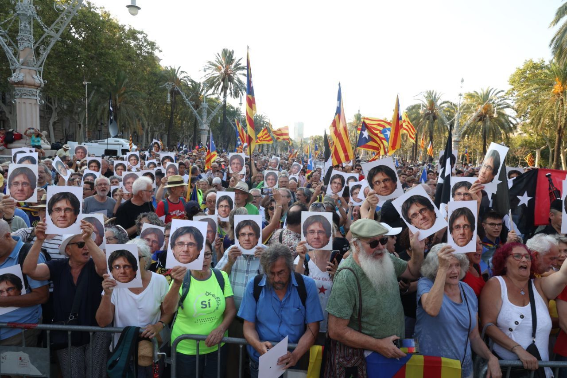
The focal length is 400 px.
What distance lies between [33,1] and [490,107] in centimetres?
3556

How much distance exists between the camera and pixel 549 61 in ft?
82.8

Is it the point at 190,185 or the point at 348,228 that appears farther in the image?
the point at 190,185

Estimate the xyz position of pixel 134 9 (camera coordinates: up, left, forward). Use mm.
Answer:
(5736, 4752, 12711)

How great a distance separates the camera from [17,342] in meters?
3.43

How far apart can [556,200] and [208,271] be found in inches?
178

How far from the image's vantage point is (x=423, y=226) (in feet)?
11.3

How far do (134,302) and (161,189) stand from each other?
363 cm

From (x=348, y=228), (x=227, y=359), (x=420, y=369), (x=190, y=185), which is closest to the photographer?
(x=420, y=369)

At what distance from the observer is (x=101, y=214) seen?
3.67m

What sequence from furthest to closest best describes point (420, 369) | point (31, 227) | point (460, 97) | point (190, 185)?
point (460, 97) → point (190, 185) → point (31, 227) → point (420, 369)

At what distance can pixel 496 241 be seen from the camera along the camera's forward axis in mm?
4605

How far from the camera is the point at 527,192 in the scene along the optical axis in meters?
5.89

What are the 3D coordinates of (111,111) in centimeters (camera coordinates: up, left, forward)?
(364, 812, 1875)

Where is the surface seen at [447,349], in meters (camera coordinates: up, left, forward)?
(-1.24, -1.26, 3.06)

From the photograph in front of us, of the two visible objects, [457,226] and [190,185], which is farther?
[190,185]

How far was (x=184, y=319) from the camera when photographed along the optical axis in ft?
11.1

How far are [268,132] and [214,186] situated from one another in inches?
434

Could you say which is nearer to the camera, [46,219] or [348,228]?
[46,219]

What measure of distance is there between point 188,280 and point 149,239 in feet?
3.43

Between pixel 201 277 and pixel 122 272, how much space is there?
2.25 ft

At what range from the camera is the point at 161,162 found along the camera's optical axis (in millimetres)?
10258

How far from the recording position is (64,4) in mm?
30812
